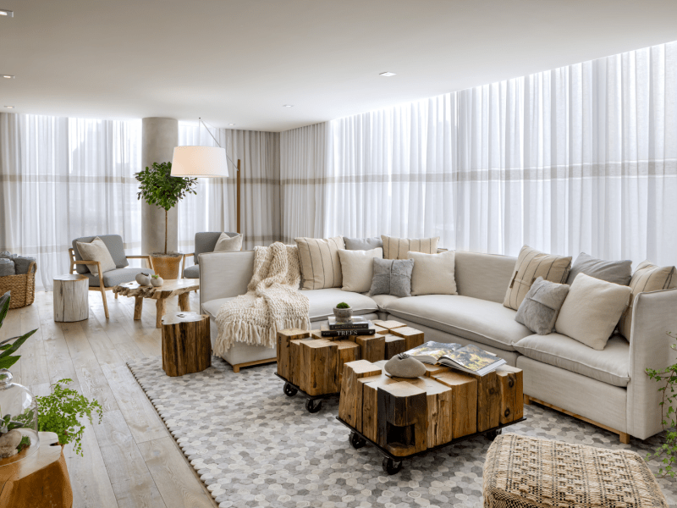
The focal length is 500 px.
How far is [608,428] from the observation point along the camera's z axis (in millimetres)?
2766

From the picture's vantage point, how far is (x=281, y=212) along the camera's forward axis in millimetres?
8695

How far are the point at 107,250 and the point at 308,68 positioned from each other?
3383 mm

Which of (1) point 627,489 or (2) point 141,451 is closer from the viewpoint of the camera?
(1) point 627,489

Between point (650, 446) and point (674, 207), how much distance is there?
168 centimetres

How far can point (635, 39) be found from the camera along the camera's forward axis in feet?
11.1

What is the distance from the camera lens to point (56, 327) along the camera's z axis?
5078mm

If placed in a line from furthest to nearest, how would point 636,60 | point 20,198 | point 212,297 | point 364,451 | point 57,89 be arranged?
point 20,198 > point 57,89 > point 212,297 > point 636,60 > point 364,451

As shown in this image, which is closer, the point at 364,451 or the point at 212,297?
the point at 364,451

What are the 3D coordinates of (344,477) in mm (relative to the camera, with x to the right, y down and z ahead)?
(30, 1040, 2354)

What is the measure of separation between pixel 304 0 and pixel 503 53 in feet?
5.65

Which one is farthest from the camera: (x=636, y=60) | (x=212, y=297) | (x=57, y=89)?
(x=57, y=89)

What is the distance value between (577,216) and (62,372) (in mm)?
4175

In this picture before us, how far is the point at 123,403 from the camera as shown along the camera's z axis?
322 centimetres

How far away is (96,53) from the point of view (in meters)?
3.91

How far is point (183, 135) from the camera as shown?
309 inches

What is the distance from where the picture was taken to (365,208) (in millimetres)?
6691

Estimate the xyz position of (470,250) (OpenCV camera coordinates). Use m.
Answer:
(1.32, -0.04, 5.03)

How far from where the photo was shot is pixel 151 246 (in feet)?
23.0

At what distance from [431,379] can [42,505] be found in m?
1.72

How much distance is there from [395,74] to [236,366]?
9.26 feet

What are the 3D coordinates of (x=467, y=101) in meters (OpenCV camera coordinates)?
(1.28, -1.51, 5.00)

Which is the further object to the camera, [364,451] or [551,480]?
[364,451]
